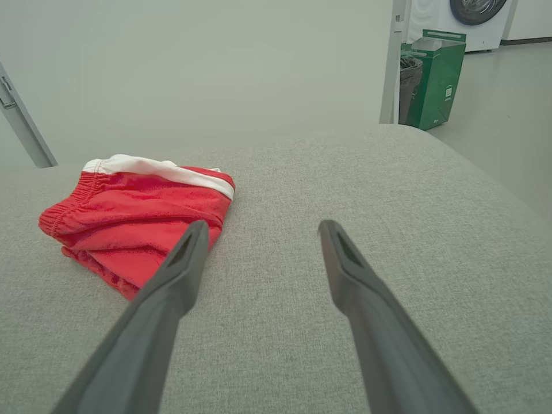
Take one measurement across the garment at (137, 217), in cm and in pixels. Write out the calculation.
Real span ≈ 12.3 cm
Edges: (91, 270), (183, 166)
Apparent span = √((183 - 91)² + (270 - 166)²) = 139 px
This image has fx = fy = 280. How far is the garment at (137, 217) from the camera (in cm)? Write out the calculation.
Depth = focal length · real span / apparent span = 280 · 12.3 / 139 = 24.8 cm
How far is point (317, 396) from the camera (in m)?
0.171
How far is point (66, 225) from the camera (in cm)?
22.7
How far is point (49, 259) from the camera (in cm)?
27.4
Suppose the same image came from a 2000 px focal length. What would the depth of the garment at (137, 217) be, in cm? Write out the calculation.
Depth = focal length · real span / apparent span = 2000 · 12.3 / 139 = 177.0 cm
